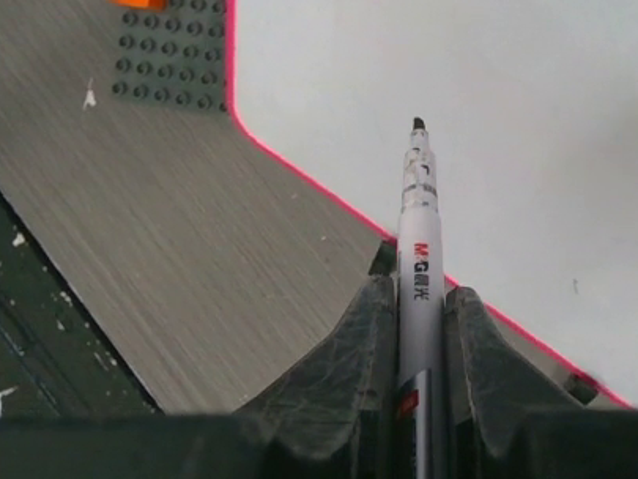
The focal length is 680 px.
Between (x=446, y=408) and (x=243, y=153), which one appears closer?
(x=446, y=408)

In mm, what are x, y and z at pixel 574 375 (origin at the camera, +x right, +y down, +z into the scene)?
(153, 82, 393)

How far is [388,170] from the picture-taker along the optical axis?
38.0 centimetres

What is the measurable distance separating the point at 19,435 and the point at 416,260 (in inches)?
4.51

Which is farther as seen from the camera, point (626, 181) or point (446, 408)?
point (626, 181)

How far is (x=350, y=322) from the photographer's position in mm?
120

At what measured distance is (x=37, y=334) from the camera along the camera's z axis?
541mm

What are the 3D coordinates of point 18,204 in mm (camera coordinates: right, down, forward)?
(-215, -27, 540)

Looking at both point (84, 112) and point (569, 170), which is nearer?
point (569, 170)

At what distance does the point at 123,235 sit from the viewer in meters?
0.514

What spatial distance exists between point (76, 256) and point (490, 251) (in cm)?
31.0

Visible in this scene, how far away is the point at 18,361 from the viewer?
1.795 ft

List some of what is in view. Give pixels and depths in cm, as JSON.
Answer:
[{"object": "slim white marker", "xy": [419, 226], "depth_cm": 15.2}]

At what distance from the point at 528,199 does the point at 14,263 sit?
392mm

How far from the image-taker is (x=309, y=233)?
46.8 cm

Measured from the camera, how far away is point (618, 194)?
280mm

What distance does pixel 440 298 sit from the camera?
5.40 inches

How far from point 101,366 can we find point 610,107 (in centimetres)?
40.8
